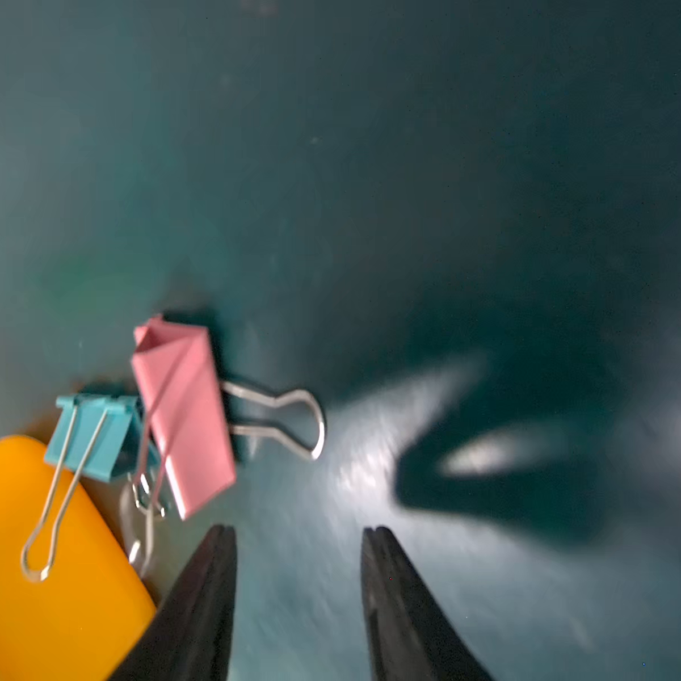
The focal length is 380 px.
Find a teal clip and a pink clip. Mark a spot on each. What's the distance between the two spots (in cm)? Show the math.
Teal clip: pixel (109, 459), depth ~ 13.9 cm
Pink clip: pixel (173, 356), depth ~ 10.7 cm
Gap across the image ~ 5.0 cm
Depth gap = 13.9 - 10.7 = 3.2 cm
Distance = sqrt(gap across the image**2 + depth gap**2) = sqrt(5.0**2 + 3.2**2) = 5.9 cm
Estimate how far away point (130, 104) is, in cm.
10.3
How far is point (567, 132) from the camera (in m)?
0.06
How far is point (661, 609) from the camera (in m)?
0.08
